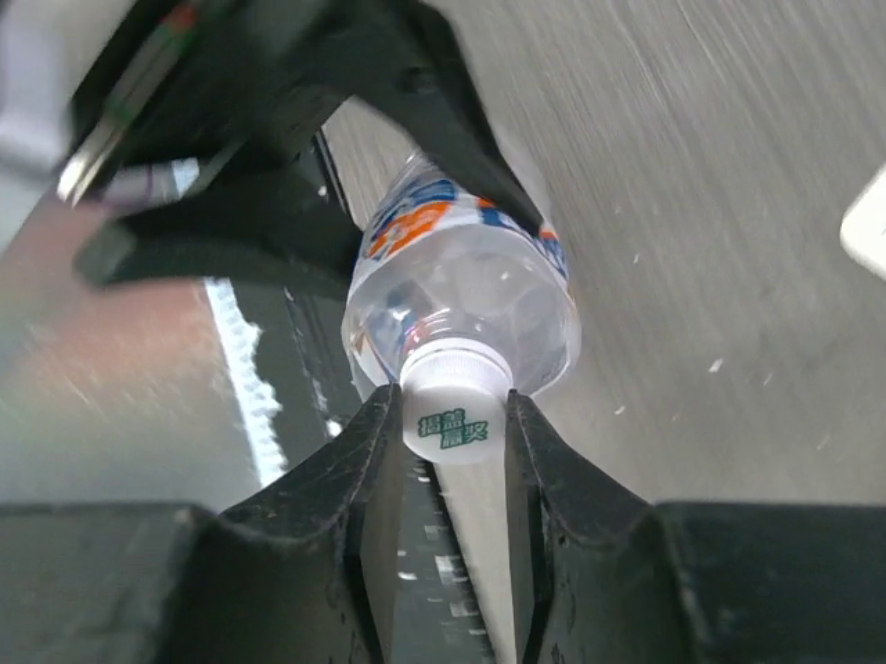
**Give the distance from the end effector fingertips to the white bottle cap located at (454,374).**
8 millimeters

